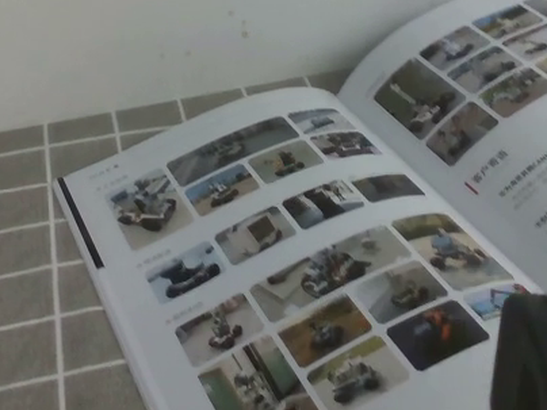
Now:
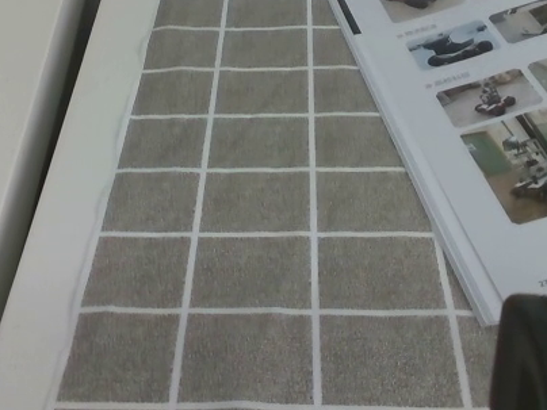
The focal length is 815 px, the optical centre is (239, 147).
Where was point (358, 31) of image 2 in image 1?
[101, 265]
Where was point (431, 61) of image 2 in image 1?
[168, 292]
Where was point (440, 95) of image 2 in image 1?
[178, 331]
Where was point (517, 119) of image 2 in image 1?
[245, 351]
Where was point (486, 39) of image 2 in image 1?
[214, 262]
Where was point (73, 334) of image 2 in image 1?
out of view
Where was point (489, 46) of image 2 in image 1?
[217, 270]
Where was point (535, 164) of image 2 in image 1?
[262, 400]
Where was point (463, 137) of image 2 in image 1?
[201, 377]
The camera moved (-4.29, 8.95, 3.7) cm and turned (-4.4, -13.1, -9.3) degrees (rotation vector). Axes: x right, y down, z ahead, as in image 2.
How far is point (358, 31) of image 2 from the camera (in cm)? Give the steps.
In image 1: (101, 265)
Lens distortion: small
With the camera's turn undone = (101, 265) rotated by (4.4, 13.1, 9.3) degrees = (276, 192)
Disparity in y = 192 - 31 = 161 px
Pixels from centre = 192 - 147 = 45 px
Depth = (focal length * move down - pixels from centre * move ahead) / disparity = (815 * 8.95 - 45 * 3.7) / 161 = (7294.25 - 166.5) / 161 = 7127.75 / 161 = 44.3 cm
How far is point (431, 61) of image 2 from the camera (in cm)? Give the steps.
In image 1: (168, 292)
Lens distortion: small
With the camera's turn undone = (168, 292) rotated by (4.4, 13.1, 9.3) degrees = (337, 230)
Disparity in y = 230 - 61 = 169 px
Pixels from centre = 230 - 147 = 83 px
Depth = (focal length * move down - pixels from centre * move ahead) / disparity = (815 * 8.95 - 83 * 3.7) / 169 = (7294.25 - 307.1) / 169 = 6987.15 / 169 = 41.3 cm
